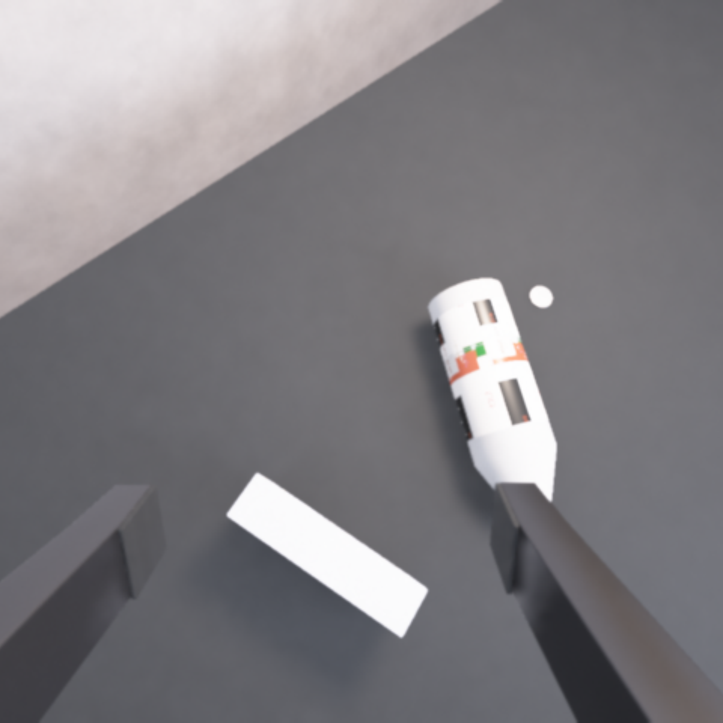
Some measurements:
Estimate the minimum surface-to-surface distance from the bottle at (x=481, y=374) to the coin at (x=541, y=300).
approximately 4.4 centimetres
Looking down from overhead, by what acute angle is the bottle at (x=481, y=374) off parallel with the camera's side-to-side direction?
approximately 77°
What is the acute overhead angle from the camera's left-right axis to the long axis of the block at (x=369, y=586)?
approximately 33°
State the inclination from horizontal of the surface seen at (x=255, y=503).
approximately 0°
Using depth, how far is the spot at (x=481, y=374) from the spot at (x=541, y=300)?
approximately 12.0 centimetres
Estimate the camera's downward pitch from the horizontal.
approximately 72°
